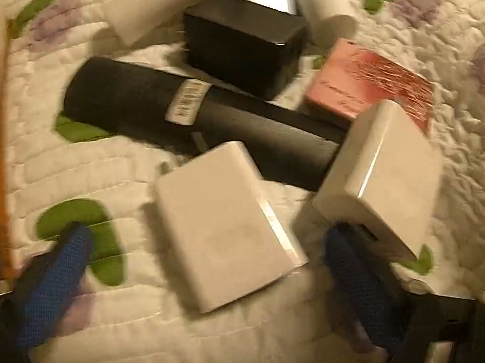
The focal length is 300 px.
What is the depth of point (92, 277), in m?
0.119
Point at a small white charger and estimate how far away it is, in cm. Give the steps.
Position in the image: (227, 225)
Opposite edges: (174, 249), (269, 202)
Apparent size = √((269 - 174)² + (249 - 202)²) = 106 px
Physical size ≈ 4.3 cm
Distance = focal length × physical size / apparent size = 300 × 4.3 / 106 = 12.2 cm
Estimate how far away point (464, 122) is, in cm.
13.4
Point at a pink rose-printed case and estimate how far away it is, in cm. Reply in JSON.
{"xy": [371, 86], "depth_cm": 14.4}
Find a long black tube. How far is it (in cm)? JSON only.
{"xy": [196, 115], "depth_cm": 14.2}
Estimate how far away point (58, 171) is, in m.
0.149
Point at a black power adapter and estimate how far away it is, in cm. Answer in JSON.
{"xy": [244, 42], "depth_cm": 14.6}
